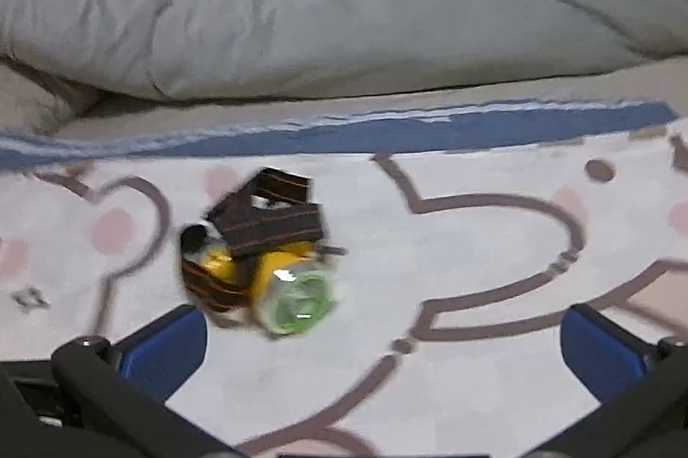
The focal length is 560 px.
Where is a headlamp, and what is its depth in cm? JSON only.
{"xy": [266, 259], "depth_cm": 32.7}
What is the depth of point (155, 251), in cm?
38.3
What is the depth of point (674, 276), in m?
0.325
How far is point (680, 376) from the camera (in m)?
0.073
